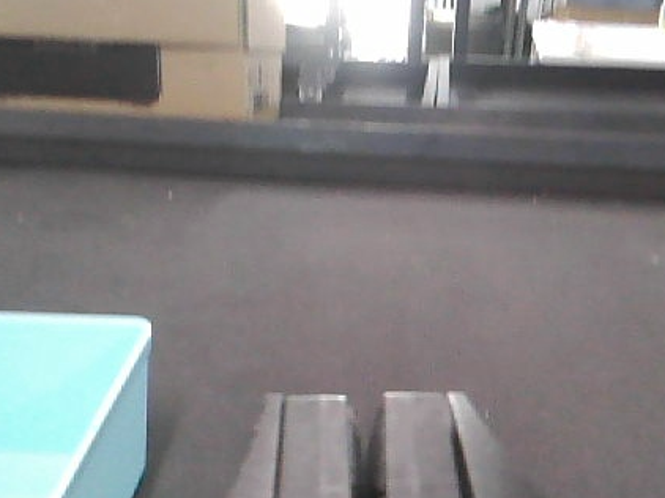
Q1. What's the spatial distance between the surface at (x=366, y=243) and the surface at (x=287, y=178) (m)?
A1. 0.211 m.

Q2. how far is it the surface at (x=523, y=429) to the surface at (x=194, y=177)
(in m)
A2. 0.600 m.

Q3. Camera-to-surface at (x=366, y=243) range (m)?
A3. 0.838 m.

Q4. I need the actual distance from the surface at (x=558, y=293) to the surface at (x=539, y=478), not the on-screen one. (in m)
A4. 0.265 m.

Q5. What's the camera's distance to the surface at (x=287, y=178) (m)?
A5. 1.008 m.

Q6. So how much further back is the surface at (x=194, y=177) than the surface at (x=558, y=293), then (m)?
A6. 0.279 m.

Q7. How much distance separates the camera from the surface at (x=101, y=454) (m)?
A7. 0.417 m.

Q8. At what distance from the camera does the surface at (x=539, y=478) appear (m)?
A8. 0.509 m.

